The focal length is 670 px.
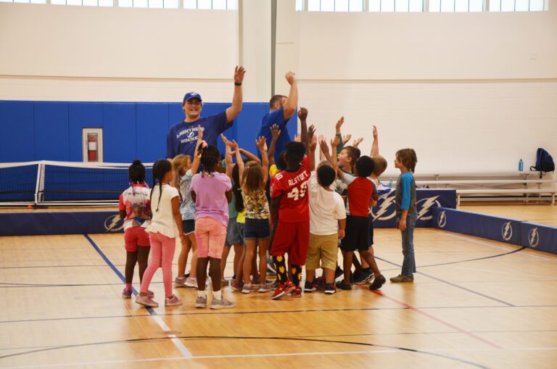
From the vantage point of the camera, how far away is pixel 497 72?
19.9 metres

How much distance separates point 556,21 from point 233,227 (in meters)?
15.9

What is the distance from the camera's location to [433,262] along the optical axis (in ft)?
31.7

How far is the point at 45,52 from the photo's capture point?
59.6 ft

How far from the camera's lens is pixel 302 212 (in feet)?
23.3

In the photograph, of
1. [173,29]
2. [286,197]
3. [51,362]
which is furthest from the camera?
[173,29]

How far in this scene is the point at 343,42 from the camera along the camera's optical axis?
19.4 meters

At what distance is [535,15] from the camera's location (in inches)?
781

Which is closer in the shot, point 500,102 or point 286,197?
point 286,197

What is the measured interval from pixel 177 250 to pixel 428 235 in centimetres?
489

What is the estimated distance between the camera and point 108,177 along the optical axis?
1648cm

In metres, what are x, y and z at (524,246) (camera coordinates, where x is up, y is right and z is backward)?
(-1.05, 4.12, -11.23)

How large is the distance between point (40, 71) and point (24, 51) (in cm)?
67

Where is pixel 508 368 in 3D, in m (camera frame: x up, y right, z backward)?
(-1.30, 1.62, -4.71)

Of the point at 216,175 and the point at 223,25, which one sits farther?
the point at 223,25

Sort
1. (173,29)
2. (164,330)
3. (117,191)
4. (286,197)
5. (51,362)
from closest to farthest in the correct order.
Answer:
(51,362), (164,330), (286,197), (117,191), (173,29)

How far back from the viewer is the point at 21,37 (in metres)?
18.0

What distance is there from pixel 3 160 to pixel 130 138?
10.4 ft

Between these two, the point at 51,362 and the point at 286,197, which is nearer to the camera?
the point at 51,362

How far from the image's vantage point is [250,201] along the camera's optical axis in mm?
7270

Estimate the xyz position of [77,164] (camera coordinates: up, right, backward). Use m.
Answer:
(0.48, -4.86, -16.25)

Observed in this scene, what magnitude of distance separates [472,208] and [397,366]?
14.2 meters

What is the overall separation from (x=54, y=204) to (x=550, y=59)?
1461 centimetres
